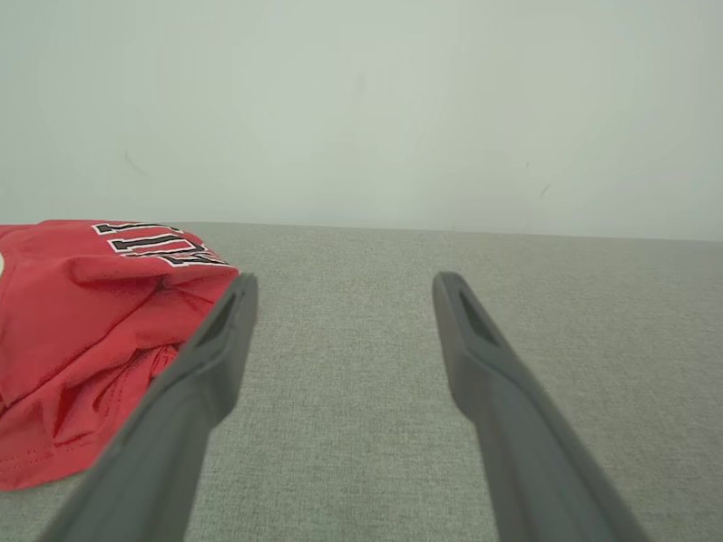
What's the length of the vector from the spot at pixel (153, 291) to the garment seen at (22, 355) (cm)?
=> 8.8 cm
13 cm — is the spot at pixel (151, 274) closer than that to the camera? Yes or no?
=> no
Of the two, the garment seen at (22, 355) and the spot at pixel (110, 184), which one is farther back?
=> the spot at pixel (110, 184)
